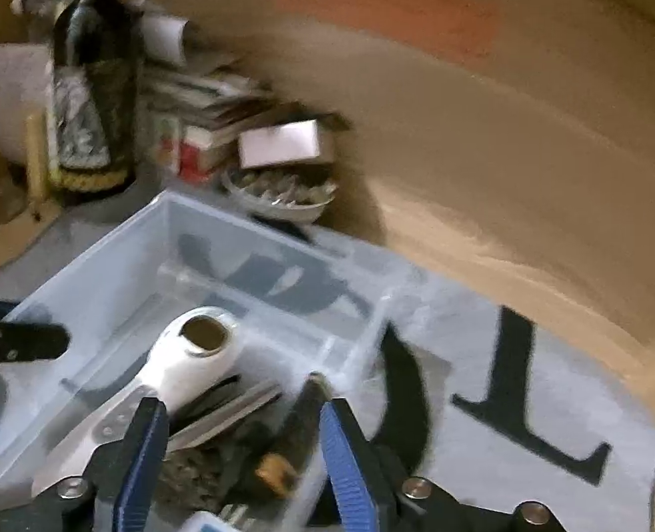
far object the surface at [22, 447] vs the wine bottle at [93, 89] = The wine bottle at [93, 89].
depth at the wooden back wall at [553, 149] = 33 cm.
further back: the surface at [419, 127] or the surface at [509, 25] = The surface at [419, 127].
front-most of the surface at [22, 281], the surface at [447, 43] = The surface at [22, 281].
